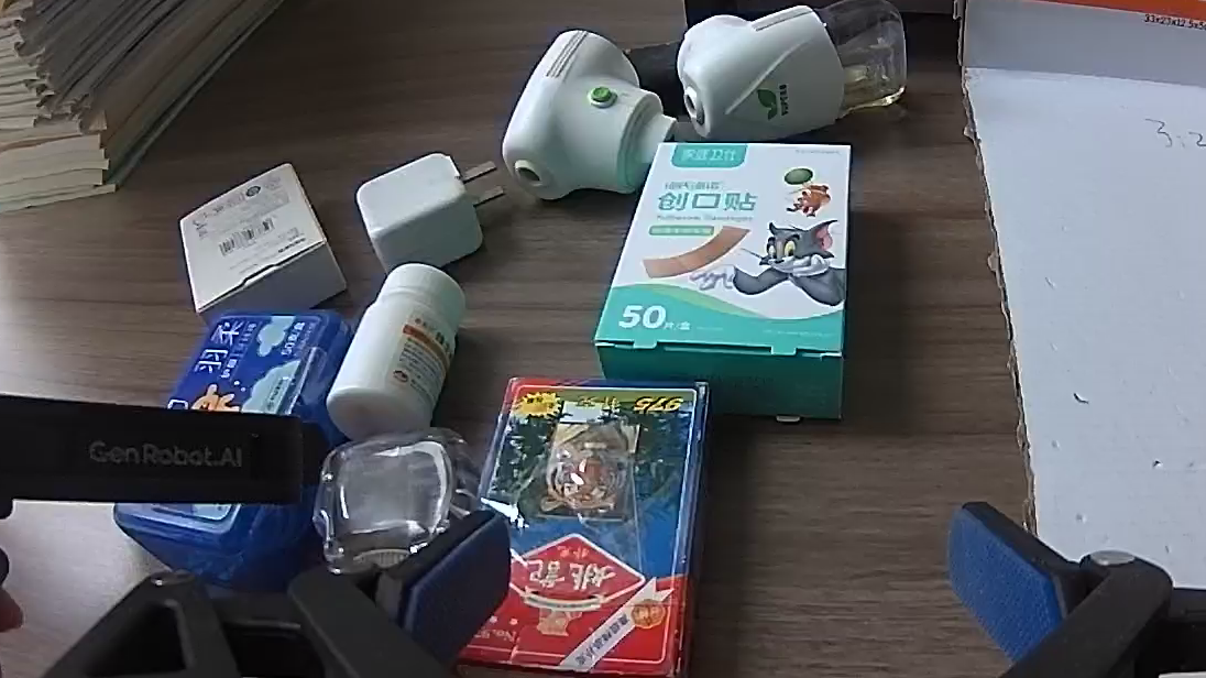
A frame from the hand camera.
Would the white charger be right of centre in a horizontally flipped copy of this image? Answer in JSON.
Answer: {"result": "yes"}
Suppose the white charger gets nudged to the left in the picture; would it end up more centred? Answer in JSON.
Answer: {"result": "no"}
